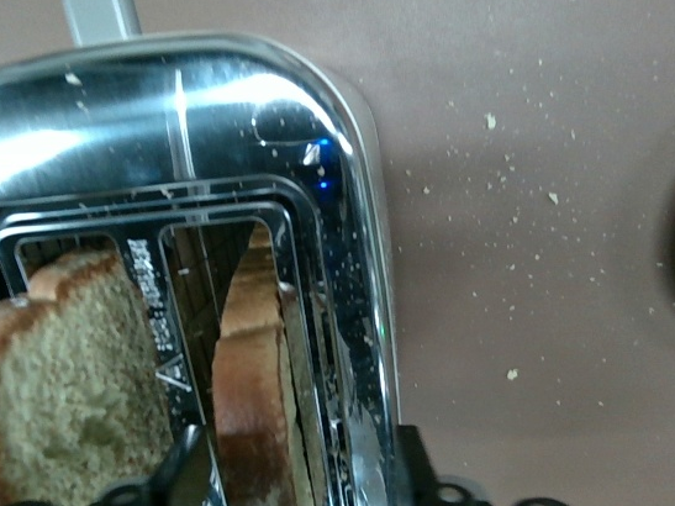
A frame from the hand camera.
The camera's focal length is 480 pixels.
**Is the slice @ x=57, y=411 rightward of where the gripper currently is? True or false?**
False

